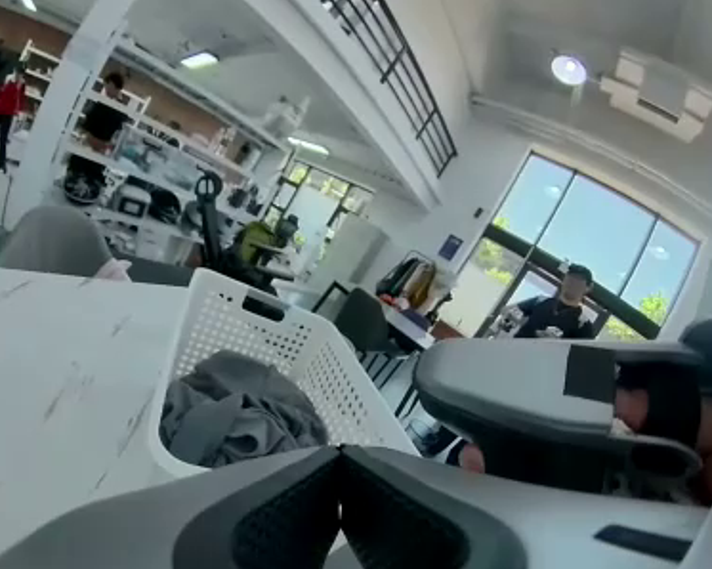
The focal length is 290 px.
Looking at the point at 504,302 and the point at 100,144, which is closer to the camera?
the point at 100,144

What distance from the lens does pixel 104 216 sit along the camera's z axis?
1.933 metres

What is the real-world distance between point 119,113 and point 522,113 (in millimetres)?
5936

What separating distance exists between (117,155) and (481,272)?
546.4cm

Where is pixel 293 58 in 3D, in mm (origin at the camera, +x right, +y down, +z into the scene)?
(-600, -2291, 2469)

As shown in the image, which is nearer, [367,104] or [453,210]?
[367,104]

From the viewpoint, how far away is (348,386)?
1.389 ft

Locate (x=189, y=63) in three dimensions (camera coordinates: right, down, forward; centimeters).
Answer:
(-247.7, -343.7, 344.6)

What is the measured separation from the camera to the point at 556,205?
187.43 inches

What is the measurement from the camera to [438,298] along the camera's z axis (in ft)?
16.686

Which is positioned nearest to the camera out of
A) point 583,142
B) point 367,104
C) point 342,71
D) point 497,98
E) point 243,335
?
point 243,335

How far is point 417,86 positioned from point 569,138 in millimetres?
2806

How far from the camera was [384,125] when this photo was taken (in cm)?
360.4

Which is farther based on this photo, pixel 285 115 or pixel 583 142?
pixel 583 142

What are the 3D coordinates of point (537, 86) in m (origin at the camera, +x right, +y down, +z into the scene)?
(3.488, -3.804, 4.501)

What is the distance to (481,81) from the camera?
482.7 cm

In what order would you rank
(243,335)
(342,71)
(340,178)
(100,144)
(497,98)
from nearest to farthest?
(243,335) → (100,144) → (342,71) → (497,98) → (340,178)

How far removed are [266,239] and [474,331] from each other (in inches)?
161.82

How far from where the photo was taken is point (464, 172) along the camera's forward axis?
5.390 metres

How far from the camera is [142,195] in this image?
2.123 metres

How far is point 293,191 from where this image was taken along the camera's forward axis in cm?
723.5

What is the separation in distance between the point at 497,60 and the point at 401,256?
4.317 meters

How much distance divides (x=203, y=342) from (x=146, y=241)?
285.9cm
